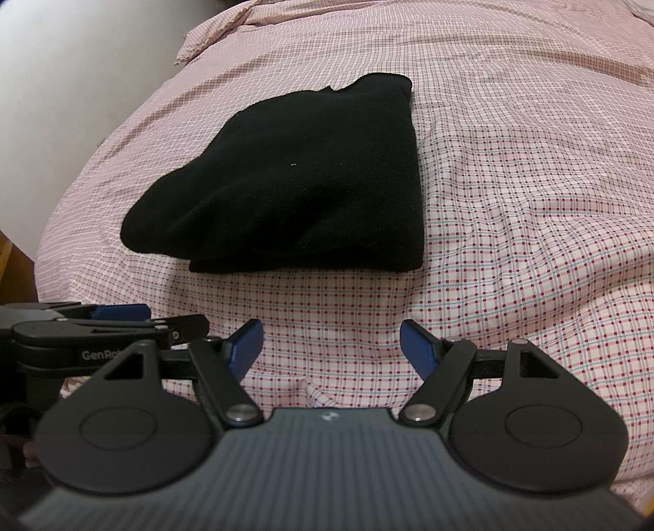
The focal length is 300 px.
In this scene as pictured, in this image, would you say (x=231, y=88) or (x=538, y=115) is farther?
(x=231, y=88)

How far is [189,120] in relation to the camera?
0.49 meters

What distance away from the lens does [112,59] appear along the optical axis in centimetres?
139.9

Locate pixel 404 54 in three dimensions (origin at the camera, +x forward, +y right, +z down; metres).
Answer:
(0.417, 0.121, -0.338)

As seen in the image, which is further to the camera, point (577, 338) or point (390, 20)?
point (390, 20)

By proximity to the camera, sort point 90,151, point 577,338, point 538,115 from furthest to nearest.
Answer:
1. point 90,151
2. point 538,115
3. point 577,338

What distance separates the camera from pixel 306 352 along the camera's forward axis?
0.634ft

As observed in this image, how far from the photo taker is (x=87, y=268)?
0.33 meters

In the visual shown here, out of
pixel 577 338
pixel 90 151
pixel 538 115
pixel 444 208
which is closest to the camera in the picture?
pixel 577 338

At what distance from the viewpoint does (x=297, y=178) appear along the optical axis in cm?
18.5

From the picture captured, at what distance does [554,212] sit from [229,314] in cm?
26.0

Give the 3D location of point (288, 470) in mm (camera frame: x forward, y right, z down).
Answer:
(42, -7, 36)

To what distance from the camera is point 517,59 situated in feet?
1.11

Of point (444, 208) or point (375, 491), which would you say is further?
point (444, 208)

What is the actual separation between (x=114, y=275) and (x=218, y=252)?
0.21 m

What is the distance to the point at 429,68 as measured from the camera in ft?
1.18

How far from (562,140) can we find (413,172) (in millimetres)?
169

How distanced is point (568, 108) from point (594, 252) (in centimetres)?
24.7

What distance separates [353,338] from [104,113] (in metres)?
2.28

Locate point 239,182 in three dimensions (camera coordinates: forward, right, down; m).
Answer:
(0.196, -0.063, -0.050)

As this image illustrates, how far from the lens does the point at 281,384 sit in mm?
183

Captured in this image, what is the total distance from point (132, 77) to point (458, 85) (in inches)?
93.80

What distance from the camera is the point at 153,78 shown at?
1.79 m
